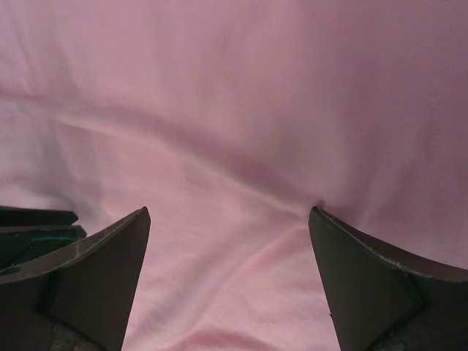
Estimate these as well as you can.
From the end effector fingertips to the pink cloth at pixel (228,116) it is 0.057 m.
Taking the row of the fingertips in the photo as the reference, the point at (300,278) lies below it.
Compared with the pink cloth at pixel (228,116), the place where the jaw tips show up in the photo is lower.
